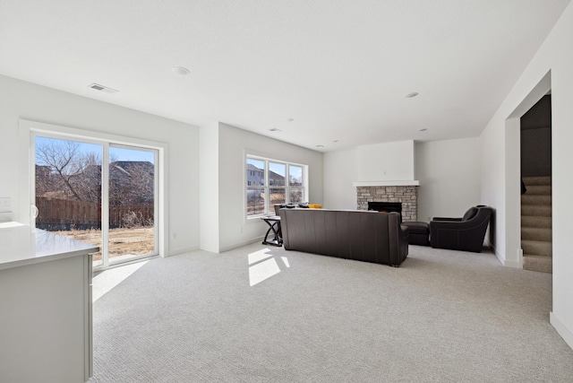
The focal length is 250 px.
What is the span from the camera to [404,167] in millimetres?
6676

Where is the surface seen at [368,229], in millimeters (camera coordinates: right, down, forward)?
(1251, 574, 3822)

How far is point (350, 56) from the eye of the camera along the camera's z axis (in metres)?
2.45

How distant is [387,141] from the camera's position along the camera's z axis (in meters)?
6.70

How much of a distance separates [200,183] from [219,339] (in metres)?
3.53

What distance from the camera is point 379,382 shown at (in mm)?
1499

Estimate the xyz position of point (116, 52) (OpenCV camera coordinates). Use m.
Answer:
(-1.59, -1.30, 2.35)

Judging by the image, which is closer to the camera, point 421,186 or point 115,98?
point 115,98

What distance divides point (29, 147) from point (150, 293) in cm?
232

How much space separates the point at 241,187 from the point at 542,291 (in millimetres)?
4679

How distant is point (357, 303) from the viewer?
255 centimetres

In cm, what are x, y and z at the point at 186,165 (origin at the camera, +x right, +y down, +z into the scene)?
(-190, -49, 477)

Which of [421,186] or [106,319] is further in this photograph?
[421,186]

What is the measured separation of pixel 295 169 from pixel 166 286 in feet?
16.8

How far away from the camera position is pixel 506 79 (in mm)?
3012

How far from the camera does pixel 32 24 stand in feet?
6.42

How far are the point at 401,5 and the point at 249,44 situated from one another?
1242mm

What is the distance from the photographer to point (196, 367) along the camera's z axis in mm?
1652

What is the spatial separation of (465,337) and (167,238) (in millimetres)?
4308

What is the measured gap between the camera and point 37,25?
1.97 m

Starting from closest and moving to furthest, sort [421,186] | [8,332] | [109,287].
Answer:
1. [8,332]
2. [109,287]
3. [421,186]

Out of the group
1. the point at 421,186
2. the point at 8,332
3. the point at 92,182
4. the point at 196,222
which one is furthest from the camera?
the point at 421,186
